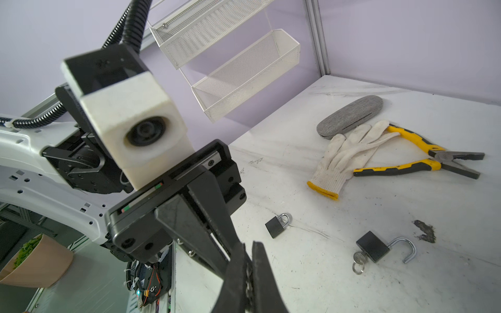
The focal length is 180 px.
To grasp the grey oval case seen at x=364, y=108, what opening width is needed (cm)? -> 5.6 cm or so.
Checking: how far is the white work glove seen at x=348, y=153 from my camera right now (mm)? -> That's 370 mm.
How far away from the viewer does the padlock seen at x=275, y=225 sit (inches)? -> It's 14.0 in away.
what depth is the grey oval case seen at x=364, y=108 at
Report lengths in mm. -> About 421 mm.
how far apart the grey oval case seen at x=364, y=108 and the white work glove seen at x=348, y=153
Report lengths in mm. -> Around 132 mm.
